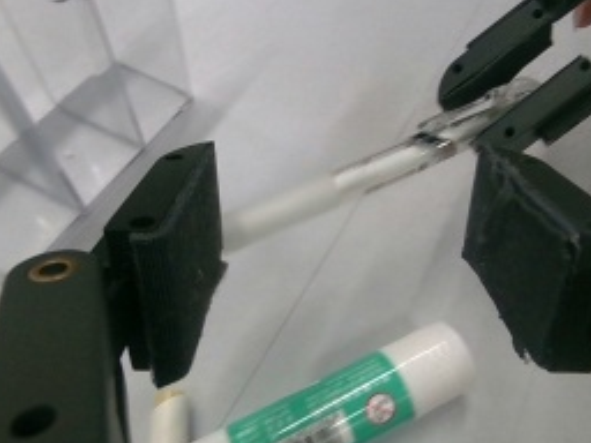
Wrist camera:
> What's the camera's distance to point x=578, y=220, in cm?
7.8 centimetres.
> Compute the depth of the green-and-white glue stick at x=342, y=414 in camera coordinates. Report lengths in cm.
15.2 centimetres.
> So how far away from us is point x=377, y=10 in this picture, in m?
0.306 metres.
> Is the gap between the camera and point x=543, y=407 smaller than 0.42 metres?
Yes.
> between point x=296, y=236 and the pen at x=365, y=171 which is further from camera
Point x=296, y=236.
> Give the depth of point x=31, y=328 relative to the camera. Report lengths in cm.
6.5 centimetres.
